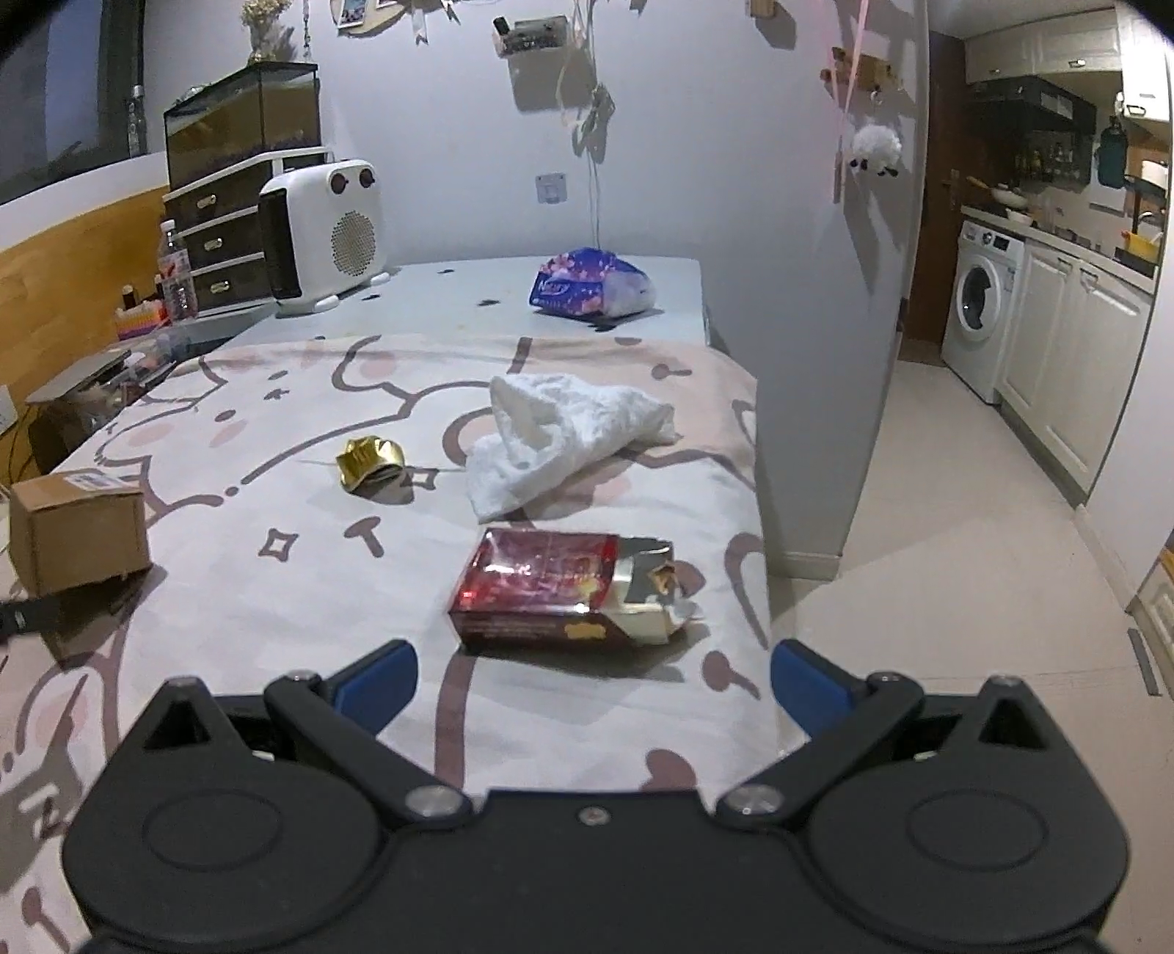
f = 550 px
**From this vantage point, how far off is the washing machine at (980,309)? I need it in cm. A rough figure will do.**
Roughly 209 cm from the viewpoint.

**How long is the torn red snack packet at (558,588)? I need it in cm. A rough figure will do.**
Around 9 cm long.

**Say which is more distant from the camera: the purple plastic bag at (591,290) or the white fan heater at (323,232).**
The white fan heater, by depth.

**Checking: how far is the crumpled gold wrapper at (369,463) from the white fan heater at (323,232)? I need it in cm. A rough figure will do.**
62 cm

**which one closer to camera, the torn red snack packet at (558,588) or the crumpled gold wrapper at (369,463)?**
The closer one is the torn red snack packet.

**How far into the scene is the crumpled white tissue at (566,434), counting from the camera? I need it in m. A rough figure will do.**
It's roughly 0.30 m from the lens.

